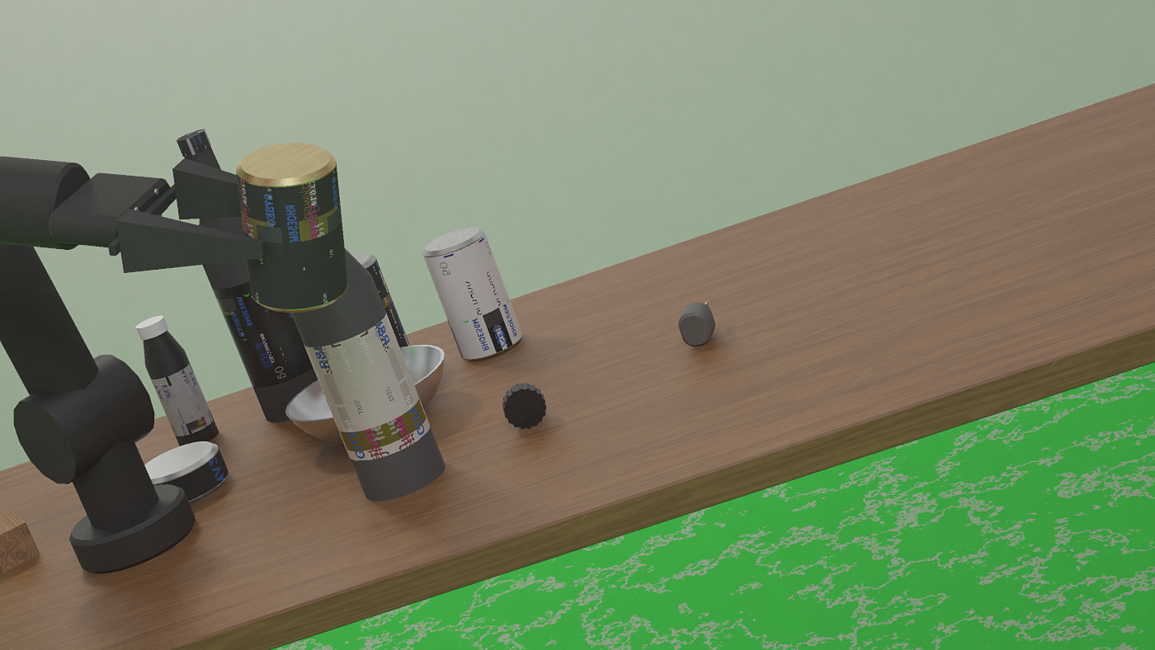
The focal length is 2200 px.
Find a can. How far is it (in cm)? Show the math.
Pixel: (473, 294)
Edges: (449, 232), (496, 356)
Apparent size = sqrt((496 - 449)**2 + (356 - 232)**2) = 133 px
True size ~ 13.2 cm
Distance from the camera = focal length * true size / apparent size = 2200 * 13.2 / 133 = 218.3 cm
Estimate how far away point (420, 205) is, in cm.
433.9
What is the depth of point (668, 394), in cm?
192.7
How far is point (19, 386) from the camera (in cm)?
461.5
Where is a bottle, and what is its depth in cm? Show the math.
Pixel: (370, 390)
Edges: (324, 392), (403, 360)
Apparent size = sqrt((403 - 324)**2 + (392 - 360)**2) = 85 px
True size ~ 7.4 cm
Distance from the camera = focal length * true size / apparent size = 2200 * 7.4 / 85 = 191.5 cm
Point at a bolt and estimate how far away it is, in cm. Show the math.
Pixel: (524, 406)
Edges: (524, 383), (524, 427)
Apparent size = 427 - 383 = 44 px
True size ~ 4.0 cm
Distance from the camera = focal length * true size / apparent size = 2200 * 4.0 / 44 = 200.0 cm
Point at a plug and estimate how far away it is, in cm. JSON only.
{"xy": [696, 324], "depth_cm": 200.9}
